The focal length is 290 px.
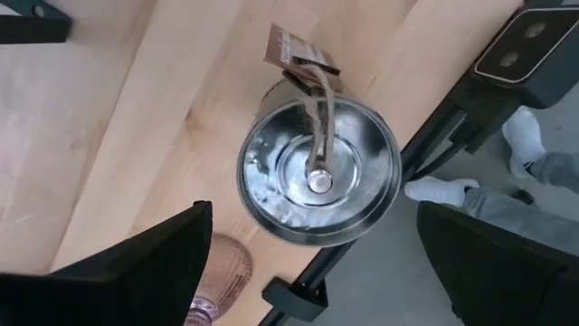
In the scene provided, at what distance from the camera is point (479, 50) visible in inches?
7.65

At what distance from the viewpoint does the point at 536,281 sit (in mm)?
61

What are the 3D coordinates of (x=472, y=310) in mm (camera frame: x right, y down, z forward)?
(49, 39, 78)

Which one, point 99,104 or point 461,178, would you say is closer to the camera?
point 99,104

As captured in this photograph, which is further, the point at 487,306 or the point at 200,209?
the point at 200,209

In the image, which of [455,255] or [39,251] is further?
[39,251]

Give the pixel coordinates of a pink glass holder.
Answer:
(222,275)

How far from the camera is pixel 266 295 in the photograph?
274 mm

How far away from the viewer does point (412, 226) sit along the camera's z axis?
3.983 feet

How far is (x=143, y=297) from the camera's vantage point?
6.4 cm

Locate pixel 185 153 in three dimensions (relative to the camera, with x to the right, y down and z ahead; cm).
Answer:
(-8.1, -1.0, 22.3)

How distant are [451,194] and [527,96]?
40.02 inches

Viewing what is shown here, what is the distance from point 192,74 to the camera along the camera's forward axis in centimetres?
20.0

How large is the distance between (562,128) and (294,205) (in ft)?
4.32

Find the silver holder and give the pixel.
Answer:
(317, 172)

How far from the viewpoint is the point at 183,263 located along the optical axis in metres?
0.08

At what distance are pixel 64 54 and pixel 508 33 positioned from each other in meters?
0.28

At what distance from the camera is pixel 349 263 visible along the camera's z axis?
128.8 cm

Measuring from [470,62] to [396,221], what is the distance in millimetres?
1093
